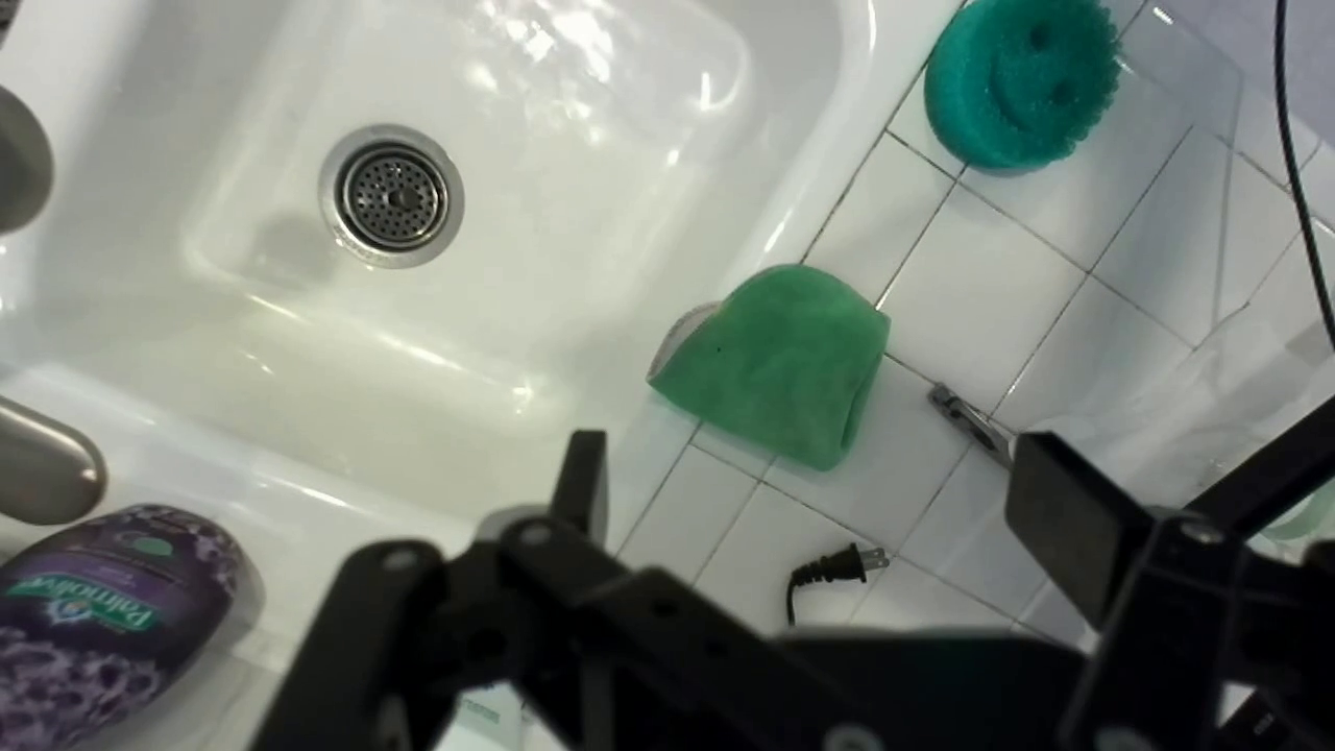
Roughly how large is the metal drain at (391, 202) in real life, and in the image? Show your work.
Actual size ≈ 11.3 cm
Endpoints: (391, 125), (391, 267)
Size in the image = 267 − 125 = 142 px
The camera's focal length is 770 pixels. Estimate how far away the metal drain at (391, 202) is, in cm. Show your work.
Distance from the camera = focal length × actual size / size in the image = 770 × 11.3 / 142 = 61.3 cm
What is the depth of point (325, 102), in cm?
59.8
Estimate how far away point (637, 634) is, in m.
0.09
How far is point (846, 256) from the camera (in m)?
0.47
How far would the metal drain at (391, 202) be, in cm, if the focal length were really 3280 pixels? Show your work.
Distance from the camera = focal length × actual size / size in the image = 3280 × 11.3 / 142 = 261.0 cm
